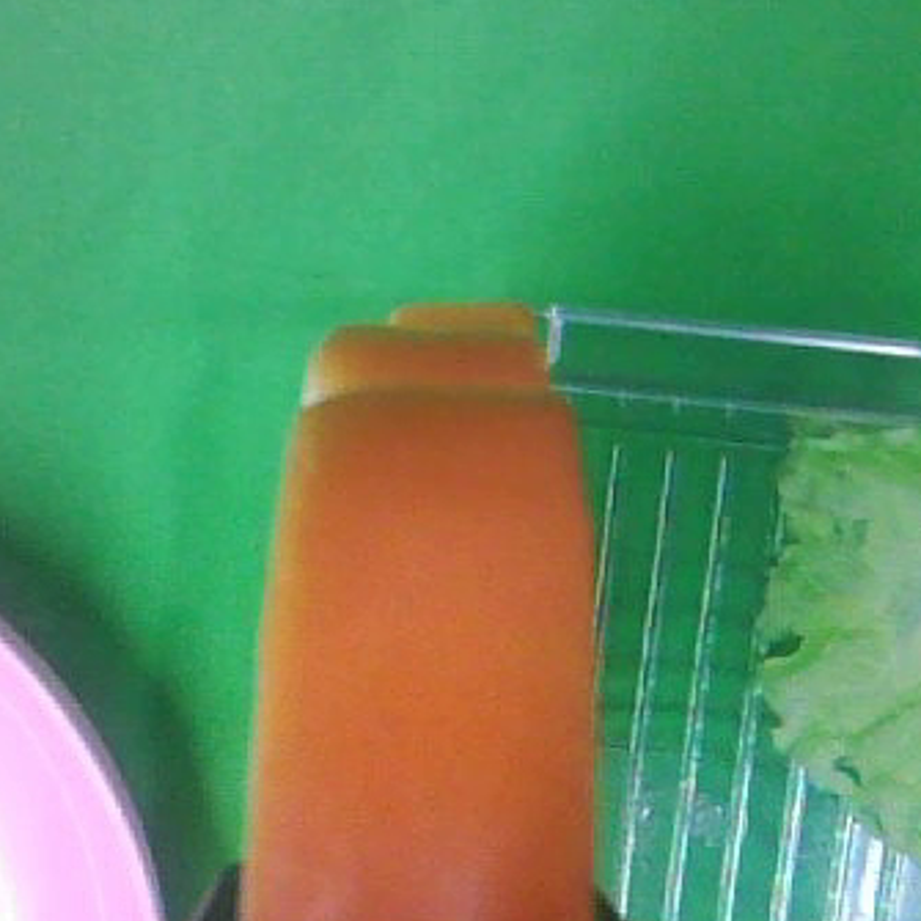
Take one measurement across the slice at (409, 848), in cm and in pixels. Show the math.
True size ≈ 2.0 cm
Opposite edges: (248, 848), (589, 848)
Size in the image = 589 − 248 = 341 px
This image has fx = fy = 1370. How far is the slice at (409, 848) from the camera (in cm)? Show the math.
Distance = focal length × true size ÷ size in the image = 1370 × 2.0 ÷ 341 = 8.0 cm
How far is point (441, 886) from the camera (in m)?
0.075
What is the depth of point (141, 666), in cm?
29.6
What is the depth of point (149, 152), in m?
0.285
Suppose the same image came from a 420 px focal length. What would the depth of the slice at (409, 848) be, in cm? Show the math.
Distance = focal length × true size ÷ size in the image = 420 × 2.0 ÷ 341 = 2.5 cm
